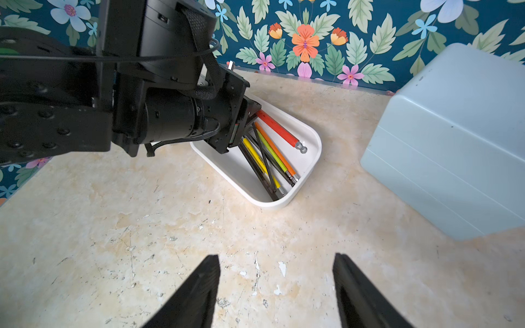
Which direction, left or right, aligns the end effector with the shallow white storage box at (312, 136)?
right
how far is the shallow white storage box at (312, 136) in front of gripper along the direction its pointing
(Unit: inches)
10.0
